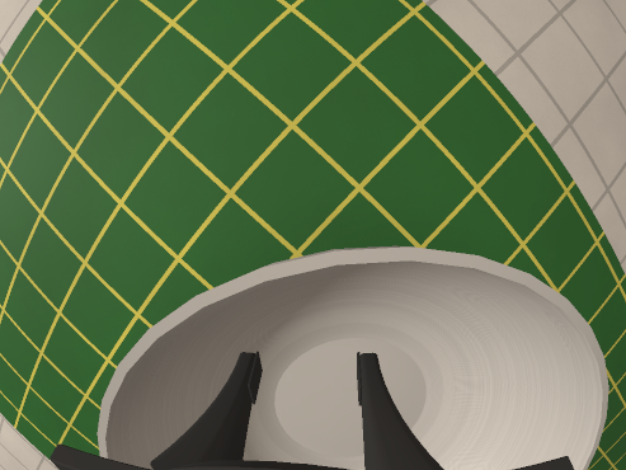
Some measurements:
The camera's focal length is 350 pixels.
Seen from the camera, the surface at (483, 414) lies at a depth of 139 millimetres.
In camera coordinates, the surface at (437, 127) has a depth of 135 millimetres.
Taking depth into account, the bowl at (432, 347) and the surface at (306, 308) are 61 millimetres apart.
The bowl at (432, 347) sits 144 millimetres from the camera.
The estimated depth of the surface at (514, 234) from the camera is 142 millimetres.
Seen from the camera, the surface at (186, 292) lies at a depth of 147 millimetres.
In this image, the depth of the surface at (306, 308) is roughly 132 millimetres.
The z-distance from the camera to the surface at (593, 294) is 148 millimetres.
